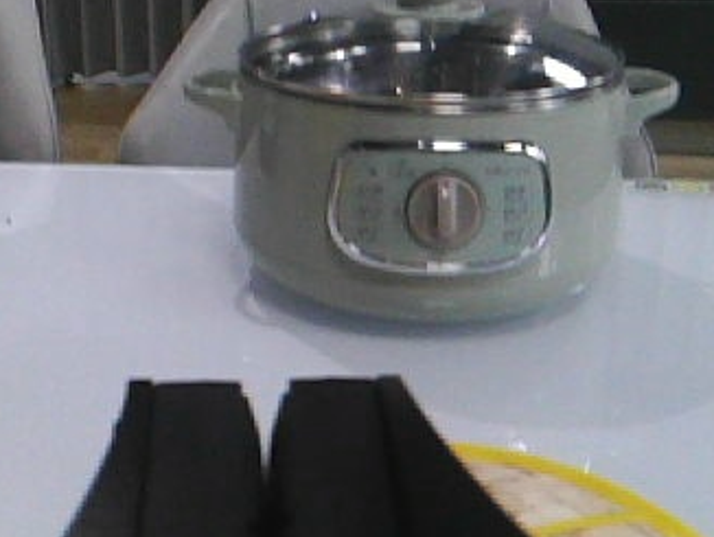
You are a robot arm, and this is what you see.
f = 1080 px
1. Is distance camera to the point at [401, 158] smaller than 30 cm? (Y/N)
N
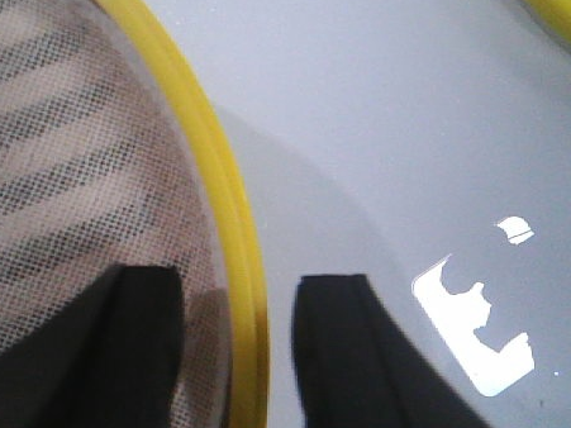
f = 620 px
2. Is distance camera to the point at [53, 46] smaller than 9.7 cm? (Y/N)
N
